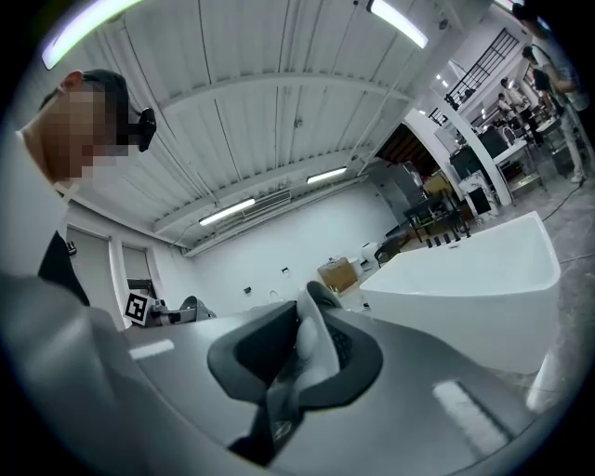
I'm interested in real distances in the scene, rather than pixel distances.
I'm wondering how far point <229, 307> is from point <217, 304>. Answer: about 1.1ft
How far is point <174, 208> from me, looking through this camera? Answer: about 6.6ft
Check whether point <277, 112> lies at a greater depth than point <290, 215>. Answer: nope
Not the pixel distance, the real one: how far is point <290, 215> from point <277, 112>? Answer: about 8.8ft
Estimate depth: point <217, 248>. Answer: about 11.3ft
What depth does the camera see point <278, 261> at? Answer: about 11.9ft
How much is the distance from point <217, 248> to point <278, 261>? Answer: about 5.6ft
